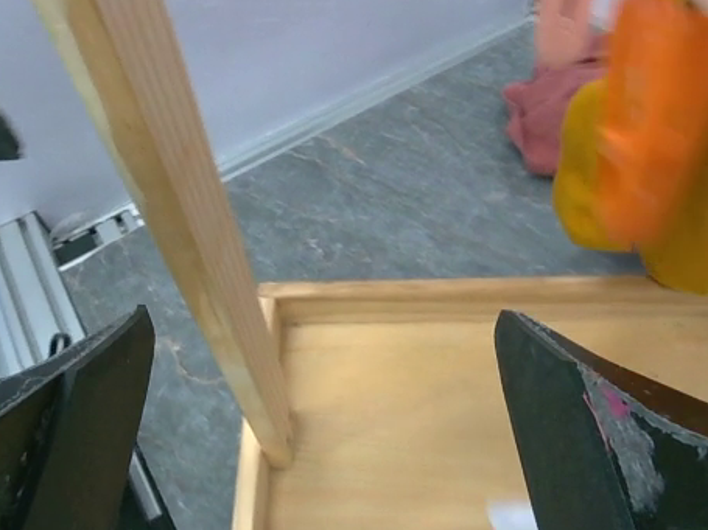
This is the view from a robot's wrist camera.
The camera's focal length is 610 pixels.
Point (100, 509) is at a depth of four inches.
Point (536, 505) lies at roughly five inches from the camera.
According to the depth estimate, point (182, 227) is nine inches from the camera.
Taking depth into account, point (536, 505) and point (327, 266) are nineteen inches apart.
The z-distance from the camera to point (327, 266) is twenty-three inches.
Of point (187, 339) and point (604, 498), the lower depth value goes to point (604, 498).
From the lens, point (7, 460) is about three inches away.
